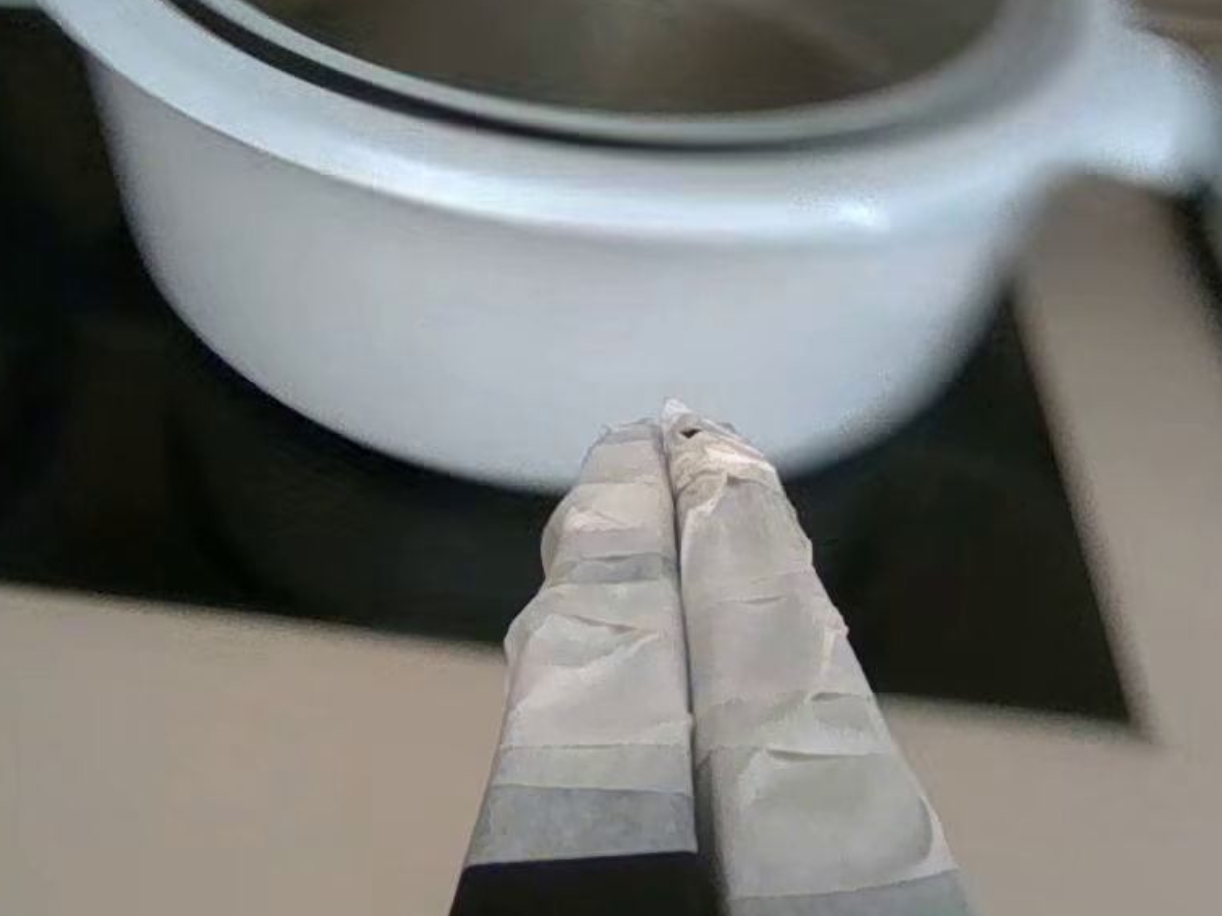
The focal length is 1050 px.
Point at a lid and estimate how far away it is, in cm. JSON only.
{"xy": [669, 31], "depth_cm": 40.4}
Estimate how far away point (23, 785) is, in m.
0.256
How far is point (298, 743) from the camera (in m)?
0.269
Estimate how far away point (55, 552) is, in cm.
29.5
